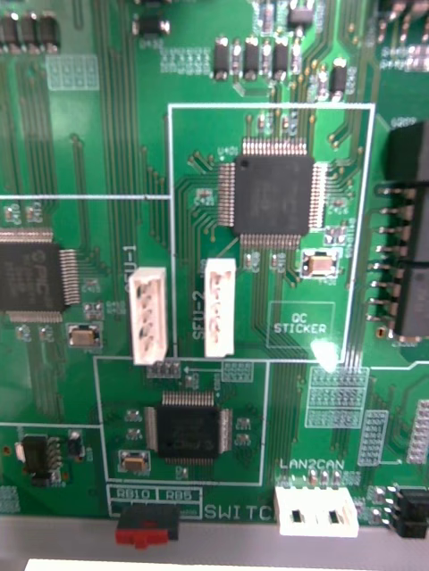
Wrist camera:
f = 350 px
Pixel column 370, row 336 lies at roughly 5.1 cm from the camera.
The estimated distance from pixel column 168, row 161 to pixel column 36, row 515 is 6.5 cm.
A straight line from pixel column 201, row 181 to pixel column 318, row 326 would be 2.6 cm long.
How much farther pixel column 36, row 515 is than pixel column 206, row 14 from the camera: 2.2 cm.
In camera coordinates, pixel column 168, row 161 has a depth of 4.5 cm.
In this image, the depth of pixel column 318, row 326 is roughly 5.1 cm.
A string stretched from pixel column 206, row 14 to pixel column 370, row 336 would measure 4.7 cm.
